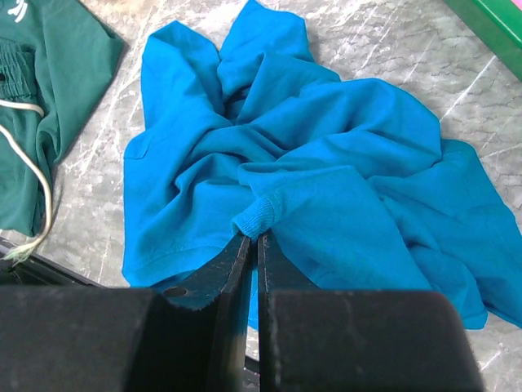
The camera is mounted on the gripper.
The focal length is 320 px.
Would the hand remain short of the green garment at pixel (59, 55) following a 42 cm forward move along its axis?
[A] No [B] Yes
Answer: A
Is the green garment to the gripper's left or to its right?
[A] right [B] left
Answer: B
